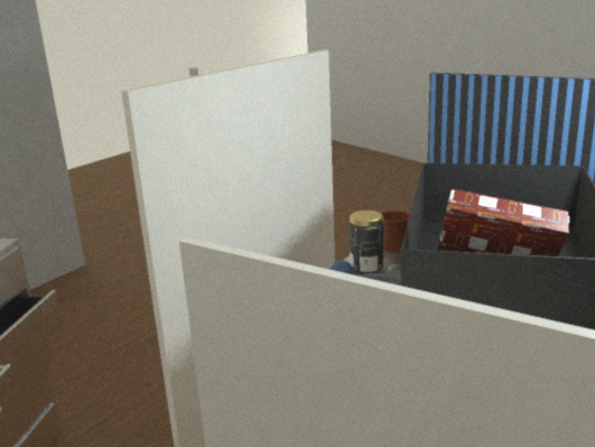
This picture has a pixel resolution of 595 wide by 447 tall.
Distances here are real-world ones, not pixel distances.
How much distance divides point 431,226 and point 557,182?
0.336 metres

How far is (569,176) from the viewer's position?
162.7cm

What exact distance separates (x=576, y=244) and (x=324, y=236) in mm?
804

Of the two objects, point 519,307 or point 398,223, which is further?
point 398,223

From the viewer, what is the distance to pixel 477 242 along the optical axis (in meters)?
1.223

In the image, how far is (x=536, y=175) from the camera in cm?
164.6

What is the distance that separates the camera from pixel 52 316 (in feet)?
6.933

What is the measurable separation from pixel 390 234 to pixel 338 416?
2.103 ft

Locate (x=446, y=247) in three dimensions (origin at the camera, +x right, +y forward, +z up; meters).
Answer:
(0.291, 1.253, -0.046)

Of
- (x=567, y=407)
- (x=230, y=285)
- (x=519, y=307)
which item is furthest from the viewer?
(x=519, y=307)

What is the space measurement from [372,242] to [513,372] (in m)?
0.667

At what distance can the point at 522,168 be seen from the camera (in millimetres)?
1649

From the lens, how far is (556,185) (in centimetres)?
164.3

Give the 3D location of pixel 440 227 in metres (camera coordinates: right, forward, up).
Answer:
(0.384, 1.717, -0.012)

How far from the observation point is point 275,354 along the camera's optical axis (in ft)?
3.425

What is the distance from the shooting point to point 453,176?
1700 mm

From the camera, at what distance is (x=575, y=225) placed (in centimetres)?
166.2

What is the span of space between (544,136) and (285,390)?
42.11 inches

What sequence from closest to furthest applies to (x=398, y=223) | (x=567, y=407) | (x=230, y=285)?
(x=567, y=407) < (x=230, y=285) < (x=398, y=223)

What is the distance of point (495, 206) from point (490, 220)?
34 mm

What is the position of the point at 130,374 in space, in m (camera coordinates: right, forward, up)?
(-0.707, 2.727, -0.641)

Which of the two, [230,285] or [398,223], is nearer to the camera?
[230,285]

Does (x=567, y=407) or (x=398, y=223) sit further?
(x=398, y=223)
